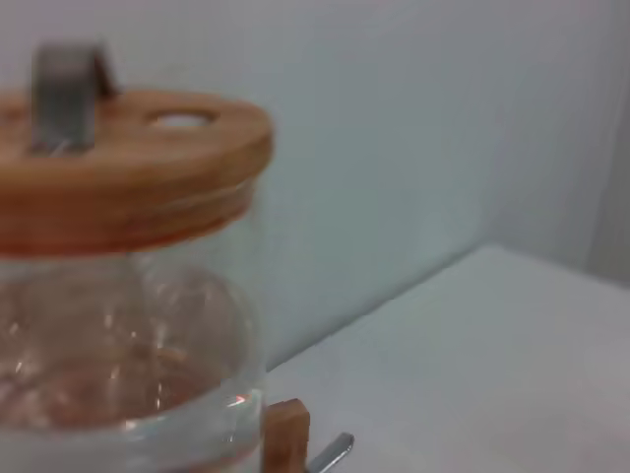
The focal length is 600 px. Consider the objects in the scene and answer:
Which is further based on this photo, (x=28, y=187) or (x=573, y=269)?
(x=573, y=269)

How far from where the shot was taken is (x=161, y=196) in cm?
19.7

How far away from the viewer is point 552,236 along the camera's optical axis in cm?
99.7

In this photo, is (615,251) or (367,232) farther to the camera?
(615,251)

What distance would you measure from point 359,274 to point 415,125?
0.172 m

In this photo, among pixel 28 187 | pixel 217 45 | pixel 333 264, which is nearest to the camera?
pixel 28 187

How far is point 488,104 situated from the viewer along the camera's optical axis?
72.3 cm

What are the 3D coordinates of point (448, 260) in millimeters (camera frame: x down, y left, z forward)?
(28, -183, 788)

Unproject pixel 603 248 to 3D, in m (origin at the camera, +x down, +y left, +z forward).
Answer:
(0.017, -0.524, 1.076)

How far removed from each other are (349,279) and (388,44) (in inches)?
9.64

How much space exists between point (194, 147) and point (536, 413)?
1.476ft

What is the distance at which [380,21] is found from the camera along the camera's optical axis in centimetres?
54.3

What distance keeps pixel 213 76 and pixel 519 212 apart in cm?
58.3

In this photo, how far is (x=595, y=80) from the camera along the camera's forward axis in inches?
35.93

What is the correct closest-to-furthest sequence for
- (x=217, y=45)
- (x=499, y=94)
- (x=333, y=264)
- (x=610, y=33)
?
(x=217, y=45) → (x=333, y=264) → (x=499, y=94) → (x=610, y=33)

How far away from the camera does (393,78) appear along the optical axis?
585mm

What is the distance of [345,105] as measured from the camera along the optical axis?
1.819ft

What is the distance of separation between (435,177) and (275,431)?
0.445 metres

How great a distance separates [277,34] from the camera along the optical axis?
1.566ft

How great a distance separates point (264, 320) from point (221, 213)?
1.192 feet

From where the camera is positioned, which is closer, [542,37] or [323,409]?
[323,409]

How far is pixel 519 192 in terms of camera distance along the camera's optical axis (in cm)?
86.1

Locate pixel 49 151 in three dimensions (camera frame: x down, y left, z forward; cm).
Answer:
(-2.9, 8.4, 19.6)
